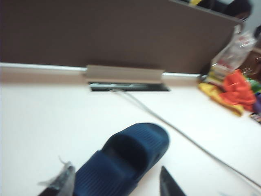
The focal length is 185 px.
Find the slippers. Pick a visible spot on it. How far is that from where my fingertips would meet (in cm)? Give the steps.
Where the fingertips would meet: pixel (115, 172), depth ≈ 9.5 cm
Slippers: pixel (127, 159), depth ≈ 38.7 cm
Ahead = object depth − fingertip depth = 38.7 − 9.5 = 29.2 cm
Right of the fingertips ≈ -0.5 cm
Down from the fingertips ≈ 9.0 cm
Distance = √(ahead² + right² + down²) = √(29.2² + (-0.5)² + 9.0²) = 30.6 cm
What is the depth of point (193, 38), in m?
0.84
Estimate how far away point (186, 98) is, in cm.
83.7
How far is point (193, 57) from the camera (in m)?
0.93
